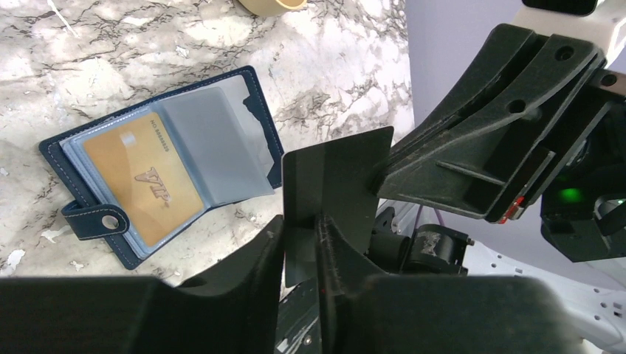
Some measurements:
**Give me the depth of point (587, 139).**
About 21.5 centimeters

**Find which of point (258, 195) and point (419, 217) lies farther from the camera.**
Point (419, 217)

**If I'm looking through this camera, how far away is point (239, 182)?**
About 26.5 centimeters

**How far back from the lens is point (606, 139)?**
About 21.6 centimeters

